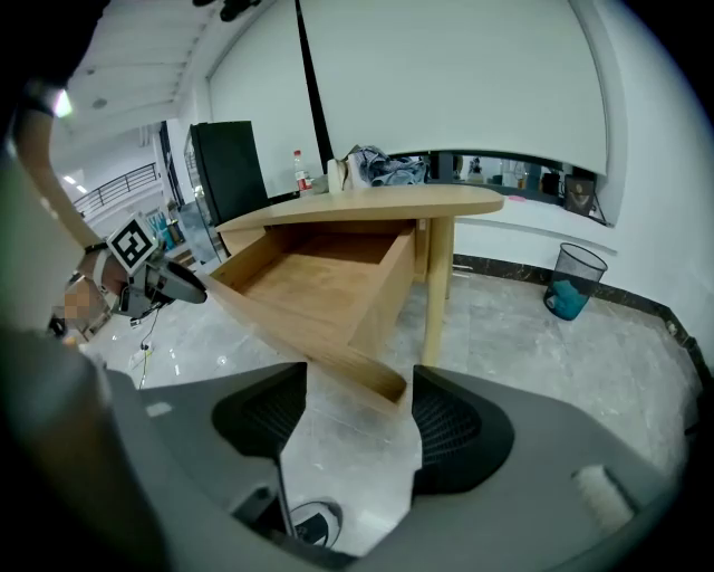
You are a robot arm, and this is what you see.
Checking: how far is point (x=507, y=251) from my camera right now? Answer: 25.9 inches.
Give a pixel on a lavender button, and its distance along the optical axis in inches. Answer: I can't answer that: there isn't a lavender button in the photo.
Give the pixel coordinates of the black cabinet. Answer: (x=229, y=167)
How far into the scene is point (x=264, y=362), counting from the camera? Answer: 20.7 inches.
